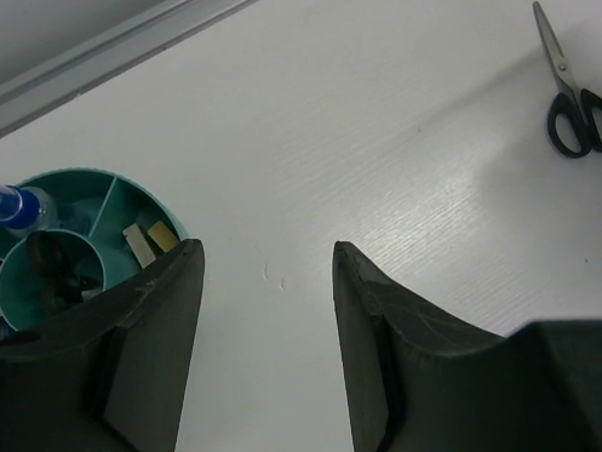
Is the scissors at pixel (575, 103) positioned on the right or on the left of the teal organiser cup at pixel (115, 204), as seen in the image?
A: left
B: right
B

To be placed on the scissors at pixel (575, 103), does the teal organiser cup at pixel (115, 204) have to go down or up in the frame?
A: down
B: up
B

